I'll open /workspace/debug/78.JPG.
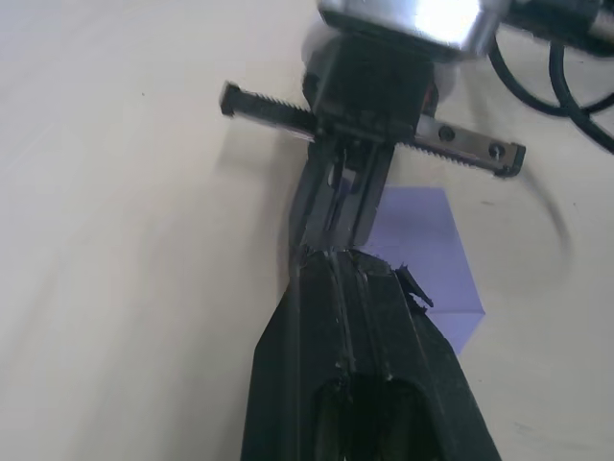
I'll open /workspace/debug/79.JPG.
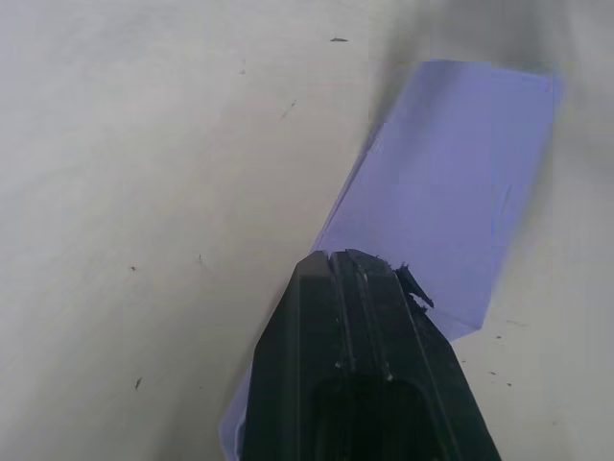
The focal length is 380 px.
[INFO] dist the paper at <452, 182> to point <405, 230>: 2.1 cm
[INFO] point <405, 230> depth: 10.1 cm
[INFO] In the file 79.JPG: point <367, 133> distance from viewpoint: 13.0 cm
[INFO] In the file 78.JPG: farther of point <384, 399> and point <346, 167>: Point <346, 167>
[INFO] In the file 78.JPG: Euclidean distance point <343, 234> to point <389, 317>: 8.4 cm
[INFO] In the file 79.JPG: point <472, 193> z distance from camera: 10.6 cm
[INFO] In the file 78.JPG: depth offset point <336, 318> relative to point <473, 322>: -8.9 cm
